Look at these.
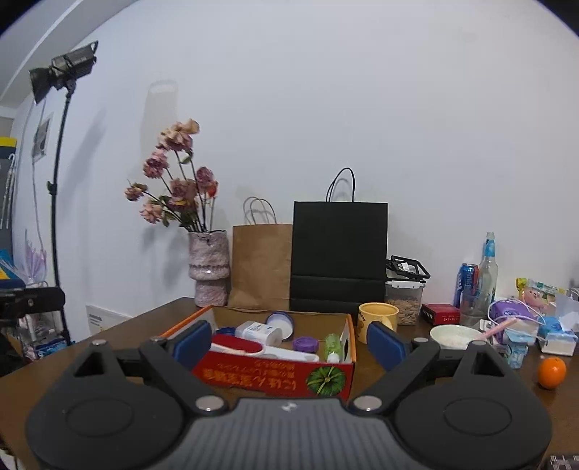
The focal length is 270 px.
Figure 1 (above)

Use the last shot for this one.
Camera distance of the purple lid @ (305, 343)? Approximately 53.5 cm.
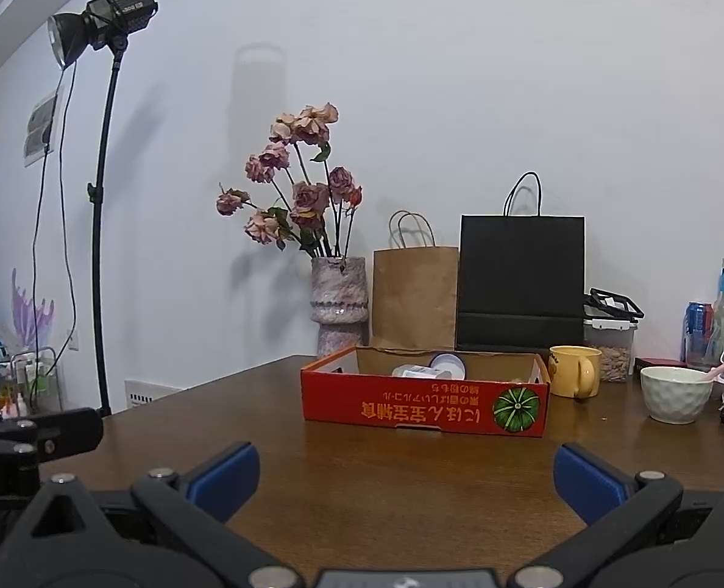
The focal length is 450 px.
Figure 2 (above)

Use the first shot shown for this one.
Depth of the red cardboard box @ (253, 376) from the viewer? Approximately 38.2 cm.
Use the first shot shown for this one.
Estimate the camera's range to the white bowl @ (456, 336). Approximately 46.1 cm.
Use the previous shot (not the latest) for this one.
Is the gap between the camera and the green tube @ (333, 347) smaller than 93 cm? Yes.
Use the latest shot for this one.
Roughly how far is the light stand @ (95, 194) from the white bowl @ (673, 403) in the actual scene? Approximately 128.3 cm.
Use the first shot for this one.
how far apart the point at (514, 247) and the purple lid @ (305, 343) Approximately 72.5 cm.
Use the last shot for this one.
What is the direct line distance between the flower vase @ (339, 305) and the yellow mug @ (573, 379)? Approximately 51.7 cm.
